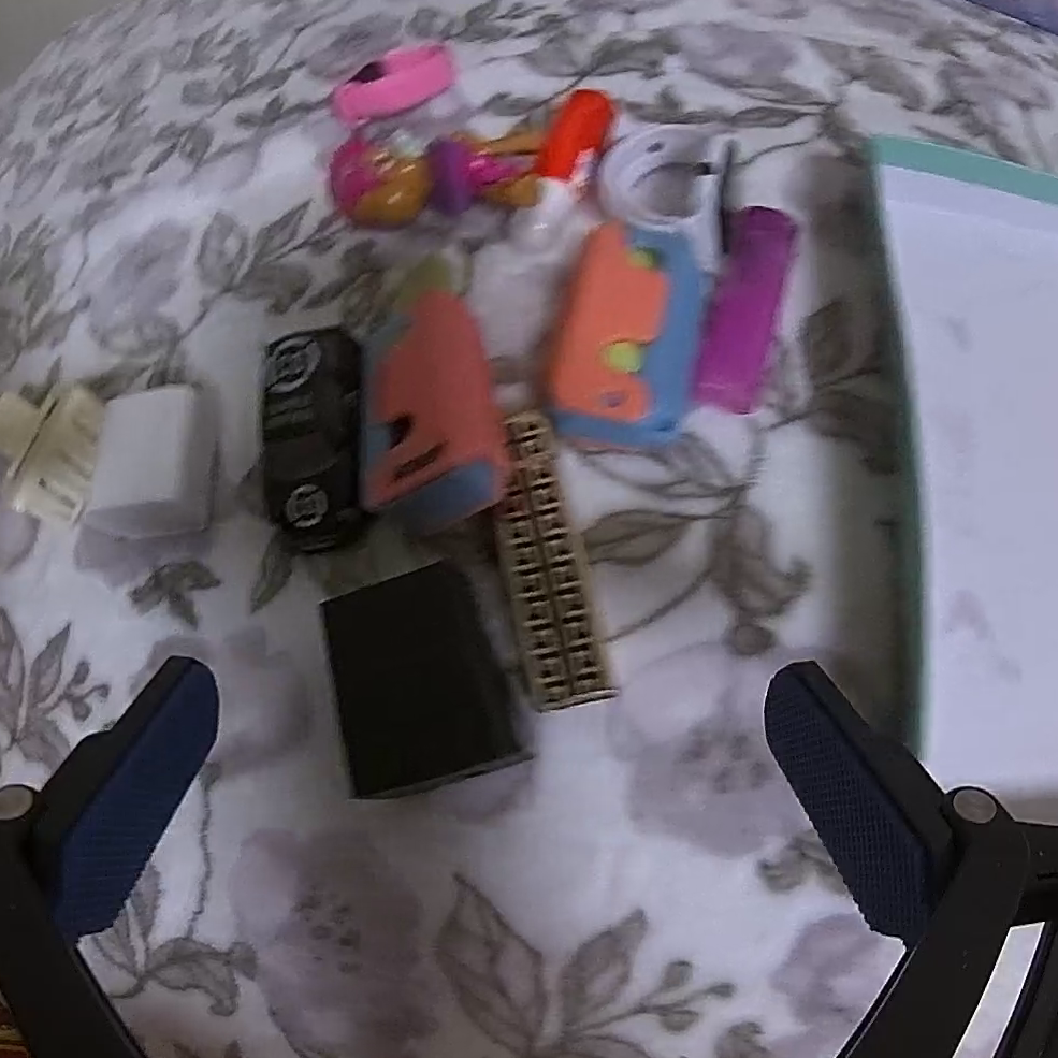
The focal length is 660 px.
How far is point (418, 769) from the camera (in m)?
0.135
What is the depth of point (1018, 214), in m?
0.180
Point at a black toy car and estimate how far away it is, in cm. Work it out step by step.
Pixel: (314, 452)
Edges: (307, 330), (317, 553)
Apparent size = √((317 - 307)² + (553 - 330)²) = 223 px
Real size ≈ 6.7 cm
Depth = focal length · real size / apparent size = 660 · 6.7 / 223 = 19.8 cm
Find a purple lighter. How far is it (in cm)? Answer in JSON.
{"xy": [743, 313], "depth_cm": 18.8}
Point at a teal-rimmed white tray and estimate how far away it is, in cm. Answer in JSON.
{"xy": [903, 400], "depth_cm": 15.4}
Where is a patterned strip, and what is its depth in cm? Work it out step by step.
Pixel: (552, 565)
Edges: (498, 569), (583, 551)
Apparent size = √((583 - 498)² + (569 - 551)²) = 87 px
Real size ≈ 2.2 cm
Depth = focal length · real size / apparent size = 660 · 2.2 / 87 = 16.7 cm
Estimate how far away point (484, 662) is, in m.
0.144
